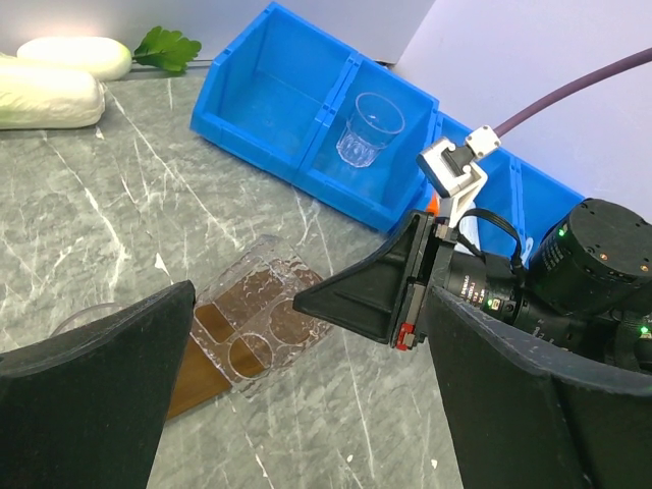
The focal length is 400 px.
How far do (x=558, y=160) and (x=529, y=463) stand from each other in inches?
29.51

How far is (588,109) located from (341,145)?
404 millimetres

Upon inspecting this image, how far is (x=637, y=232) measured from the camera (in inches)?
9.19

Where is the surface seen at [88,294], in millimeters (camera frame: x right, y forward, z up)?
(-239, 400, -48)

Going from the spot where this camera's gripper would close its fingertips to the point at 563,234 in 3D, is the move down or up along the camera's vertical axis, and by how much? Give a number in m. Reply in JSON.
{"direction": "up", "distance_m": 0.025}

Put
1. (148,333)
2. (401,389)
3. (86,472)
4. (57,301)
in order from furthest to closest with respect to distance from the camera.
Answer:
(401,389)
(57,301)
(148,333)
(86,472)

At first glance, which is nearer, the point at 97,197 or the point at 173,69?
the point at 97,197

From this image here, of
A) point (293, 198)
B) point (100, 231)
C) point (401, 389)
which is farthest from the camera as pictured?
point (293, 198)

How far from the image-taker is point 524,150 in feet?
2.41

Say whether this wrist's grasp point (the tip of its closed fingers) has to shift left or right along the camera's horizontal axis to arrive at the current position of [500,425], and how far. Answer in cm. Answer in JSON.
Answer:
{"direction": "right", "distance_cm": 4.4}

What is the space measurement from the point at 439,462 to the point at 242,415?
236 mm

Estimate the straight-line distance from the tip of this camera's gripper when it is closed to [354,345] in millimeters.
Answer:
358

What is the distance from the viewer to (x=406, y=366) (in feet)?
1.65

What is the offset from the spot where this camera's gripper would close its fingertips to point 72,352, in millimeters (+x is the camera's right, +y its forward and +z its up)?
(-47, -67, -4)

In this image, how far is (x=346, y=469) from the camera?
413 millimetres

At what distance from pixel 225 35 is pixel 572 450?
0.70m

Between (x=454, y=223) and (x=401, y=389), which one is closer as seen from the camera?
(x=454, y=223)

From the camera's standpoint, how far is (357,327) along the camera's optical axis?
0.30 meters

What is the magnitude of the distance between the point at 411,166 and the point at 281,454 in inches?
15.87

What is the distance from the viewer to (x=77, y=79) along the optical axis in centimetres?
44.6

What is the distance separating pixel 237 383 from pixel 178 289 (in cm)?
28.1

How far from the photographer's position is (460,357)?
4.34 inches

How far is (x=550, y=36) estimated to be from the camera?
0.65 meters

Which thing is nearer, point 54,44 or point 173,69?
point 54,44

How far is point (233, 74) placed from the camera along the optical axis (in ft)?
1.82

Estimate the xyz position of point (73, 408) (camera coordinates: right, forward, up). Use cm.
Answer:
(-5.0, 7.9, -3.2)

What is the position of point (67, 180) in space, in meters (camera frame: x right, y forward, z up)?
(-0.294, 0.451, 0.076)
